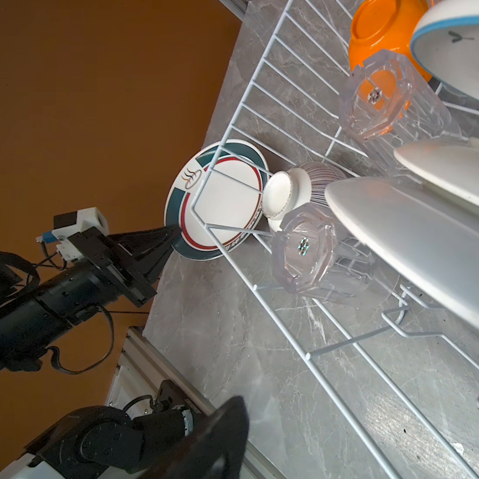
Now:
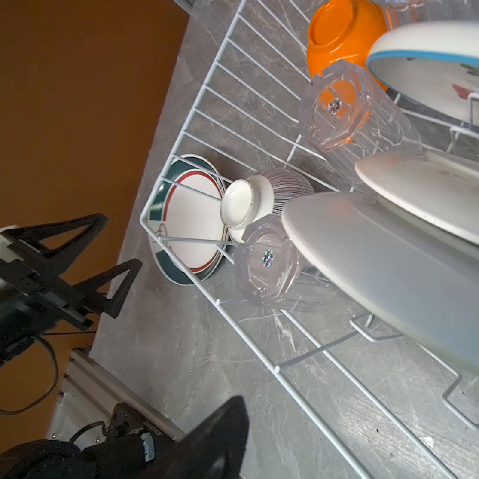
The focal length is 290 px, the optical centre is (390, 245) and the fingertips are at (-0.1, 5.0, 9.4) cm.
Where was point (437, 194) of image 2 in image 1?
out of view
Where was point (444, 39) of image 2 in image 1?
out of view
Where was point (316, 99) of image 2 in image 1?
[356, 91]
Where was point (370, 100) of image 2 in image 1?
[411, 88]
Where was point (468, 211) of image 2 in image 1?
out of view
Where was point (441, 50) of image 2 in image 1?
out of view
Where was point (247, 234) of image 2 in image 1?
[285, 222]
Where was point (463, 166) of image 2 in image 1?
out of view
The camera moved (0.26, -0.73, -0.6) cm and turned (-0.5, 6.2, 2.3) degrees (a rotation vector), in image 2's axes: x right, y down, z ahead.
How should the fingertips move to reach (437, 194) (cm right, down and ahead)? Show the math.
Same point in image 1: out of view, so can't triangulate
Depth by eye ≈ 12.3 cm
Right of the camera ≈ 2.0 cm
Down from the camera ≈ -2.0 cm
From the fingertips = (right, down, depth) − fingertips = (2.0, -2.0, 12.3) − (-0.1, 5.0, 9.4) = (2.1, -7.0, 2.9) cm
Between the fingers? no
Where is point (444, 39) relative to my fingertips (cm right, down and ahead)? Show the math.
Same point in image 1: out of view, so can't triangulate
Depth by eye ≈ 9.5 cm
Right of the camera ≈ 1.8 cm
Down from the camera ≈ -6.3 cm
From the fingertips = (right, down, depth) − fingertips = (1.8, -6.3, 9.5) − (-0.1, 5.0, 9.4) = (1.9, -11.3, 0.1) cm
Between the fingers? no
